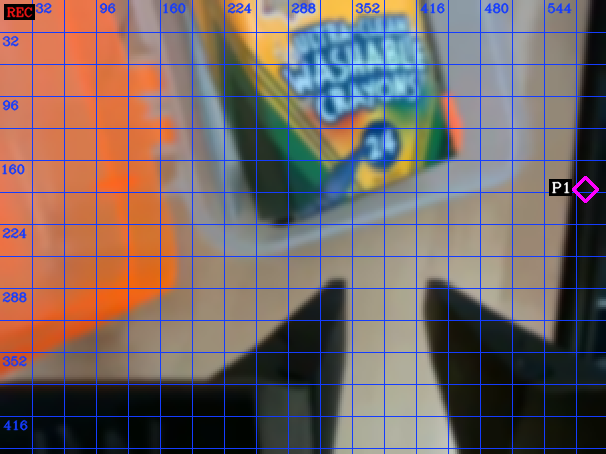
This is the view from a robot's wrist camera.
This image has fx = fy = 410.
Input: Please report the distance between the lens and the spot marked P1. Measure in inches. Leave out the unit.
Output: 9.3
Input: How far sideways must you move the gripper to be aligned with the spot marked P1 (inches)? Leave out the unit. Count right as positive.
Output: 5.2
